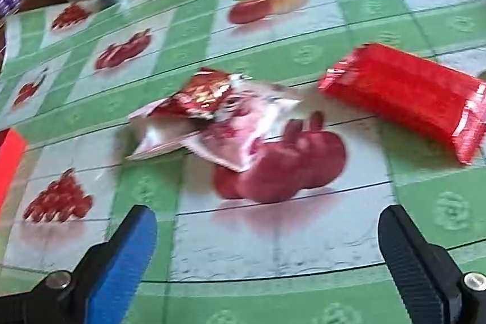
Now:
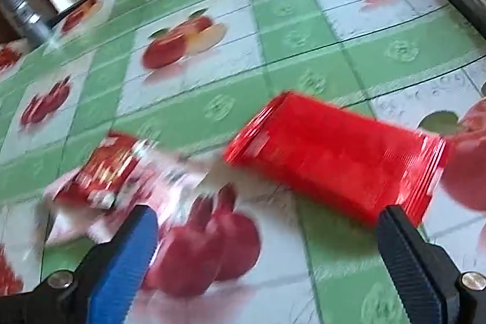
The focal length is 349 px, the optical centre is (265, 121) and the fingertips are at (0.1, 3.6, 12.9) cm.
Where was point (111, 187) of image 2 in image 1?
[208, 106]
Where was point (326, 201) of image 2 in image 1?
[406, 123]
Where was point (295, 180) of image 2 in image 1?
[381, 106]
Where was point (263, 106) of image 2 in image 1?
[349, 53]
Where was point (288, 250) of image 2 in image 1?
[372, 162]
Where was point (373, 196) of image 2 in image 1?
[445, 122]
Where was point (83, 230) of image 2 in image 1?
[176, 144]
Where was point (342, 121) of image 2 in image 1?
[418, 66]
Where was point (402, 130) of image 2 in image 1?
[465, 77]
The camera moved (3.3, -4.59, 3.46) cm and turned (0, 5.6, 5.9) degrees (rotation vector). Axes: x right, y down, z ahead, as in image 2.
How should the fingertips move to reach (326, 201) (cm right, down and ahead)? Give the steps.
In image 1: (406, 123)
Lens distortion: small
With the camera's turn undone = (406, 123) rotated by (0, -5.6, -5.9) degrees = (367, 111)
Shift in y = 111 − 201 = -90 px
Pixels from centre = 111 − 121 = -10 px
Depth = (focal length × move down − pixels from centre × move ahead) / shift = (349 × (-4.59) − (-10) × 3.46) / (-90) = (-1601.91 − (-34.6)) / (-90) = -1567.31 / (-90) = 17.4 cm
Right of the camera = (x − centre x) × depth / focal length = (326 − 265) × 17.4 / 349 = 3.0 cm
Down from the camera = (y − centre y) × depth / focal length = (201 − 121) × 17.4 / 349 = 4.0 cm
Offset = (right, down, depth) − fingertips = (3.0, 4.0, 17.4) − (0.1, 3.6, 12.9) = (2.9, 0.4, 4.5) cm
Between the fingers? no
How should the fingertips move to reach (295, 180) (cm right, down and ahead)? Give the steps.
In image 1: (381, 106)
Lens distortion: small
With the camera's turn undone = (381, 106) rotated by (0, -5.6, -5.9) degrees = (342, 97)
Shift in y = 97 − 180 = -83 px
Pixels from centre = 97 − 121 = -24 px
Depth = (focal length × move down − pixels from centre × move ahead) / shift = (349 × (-4.59) − (-24) × 3.46) / (-83) = (-1601.91 − (-83.04)) / (-83) = -1518.87 / (-83) = 18.3 cm
Right of the camera = (x − centre x) × depth / focal length = (295 − 265) × 18.3 / 349 = 1.6 cm
Down from the camera = (y − centre y) × depth / focal length = (180 − 121) × 18.3 / 349 = 3.1 cm
Offset = (right, down, depth) − fingertips = (1.6, 3.1, 18.3) − (0.1, 3.6, 12.9) = (1.5, -0.5, 5.4) cm
Between the fingers? no
